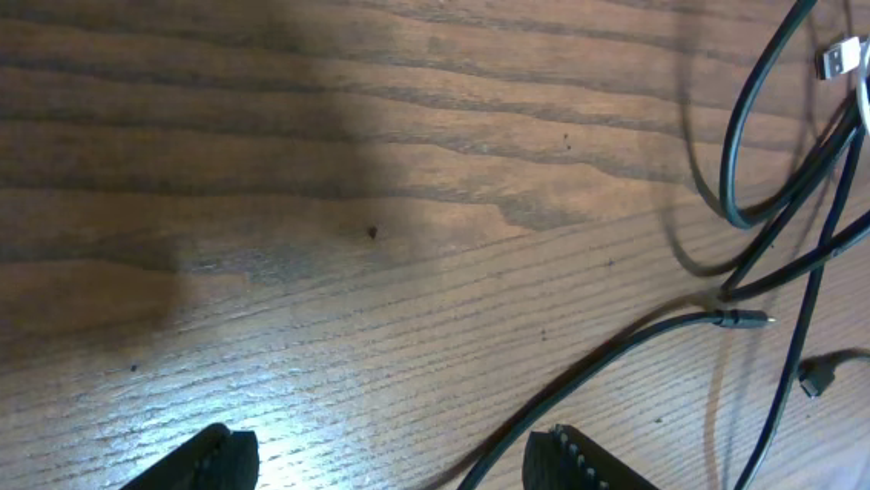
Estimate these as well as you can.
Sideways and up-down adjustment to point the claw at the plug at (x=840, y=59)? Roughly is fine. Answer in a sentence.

That's 8 in to the right and 2 in up.

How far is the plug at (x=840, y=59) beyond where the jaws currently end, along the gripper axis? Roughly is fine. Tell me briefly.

7 in more.

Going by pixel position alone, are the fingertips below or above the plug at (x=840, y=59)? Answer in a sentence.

In the image, the fingertips are below the plug at (x=840, y=59).

